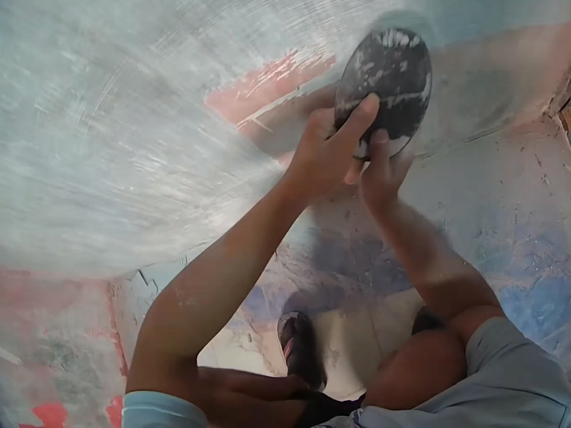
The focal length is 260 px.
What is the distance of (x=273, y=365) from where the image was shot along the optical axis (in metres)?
0.702

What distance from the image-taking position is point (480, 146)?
0.509 meters

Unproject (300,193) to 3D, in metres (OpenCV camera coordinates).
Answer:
(0.015, -0.021, 0.259)

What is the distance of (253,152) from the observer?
0.442 metres

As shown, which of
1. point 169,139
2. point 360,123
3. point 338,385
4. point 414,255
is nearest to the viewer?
point 360,123

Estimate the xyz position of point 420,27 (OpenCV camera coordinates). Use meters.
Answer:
(0.159, -0.227, 0.220)

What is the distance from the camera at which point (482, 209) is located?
49.1 centimetres

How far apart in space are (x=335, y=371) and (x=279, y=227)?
56.6cm

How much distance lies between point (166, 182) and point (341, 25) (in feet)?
1.347

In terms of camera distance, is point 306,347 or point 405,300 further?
point 306,347

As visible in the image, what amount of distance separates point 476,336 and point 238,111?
16.54 inches

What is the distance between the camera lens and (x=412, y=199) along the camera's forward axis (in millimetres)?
586

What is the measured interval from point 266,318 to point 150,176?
51.9 centimetres

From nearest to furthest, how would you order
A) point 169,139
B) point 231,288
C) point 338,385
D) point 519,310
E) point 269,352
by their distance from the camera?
point 231,288 → point 169,139 → point 519,310 → point 338,385 → point 269,352

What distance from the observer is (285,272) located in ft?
2.406

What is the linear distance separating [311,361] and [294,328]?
10.8 centimetres

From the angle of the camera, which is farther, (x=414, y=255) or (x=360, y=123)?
(x=414, y=255)

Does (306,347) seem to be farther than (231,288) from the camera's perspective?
Yes

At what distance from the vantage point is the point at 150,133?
1.096 ft

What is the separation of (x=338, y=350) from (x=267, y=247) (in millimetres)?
508

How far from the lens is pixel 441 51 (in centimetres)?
25.8

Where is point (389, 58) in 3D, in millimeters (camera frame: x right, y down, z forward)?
(95, -146, 196)

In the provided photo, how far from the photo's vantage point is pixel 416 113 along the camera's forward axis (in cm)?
24.7
